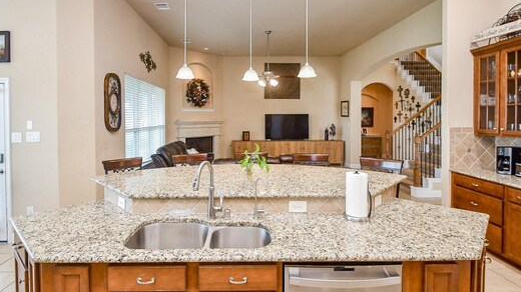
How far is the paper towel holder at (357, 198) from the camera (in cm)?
198.3
